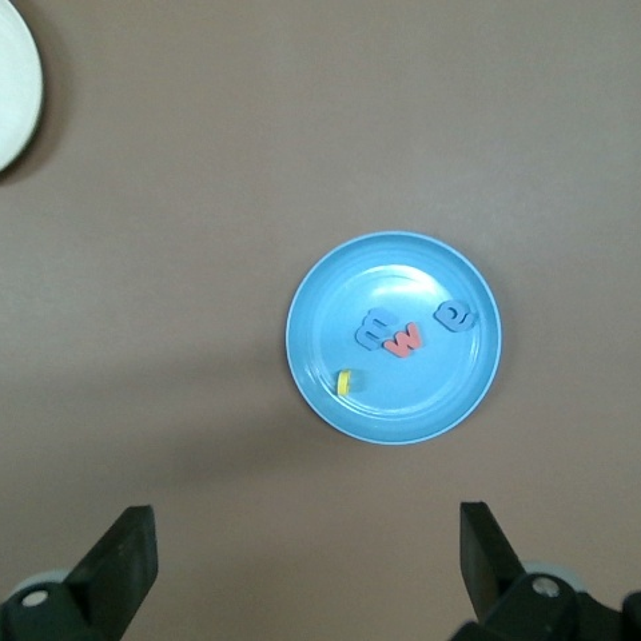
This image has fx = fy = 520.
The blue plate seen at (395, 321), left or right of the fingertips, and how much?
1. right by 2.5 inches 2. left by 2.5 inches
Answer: 1. right by 2.5 inches
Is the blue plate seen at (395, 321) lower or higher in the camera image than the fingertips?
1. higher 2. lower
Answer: 1. higher
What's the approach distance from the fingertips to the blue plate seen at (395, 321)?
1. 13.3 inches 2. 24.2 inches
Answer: 1. 13.3 inches
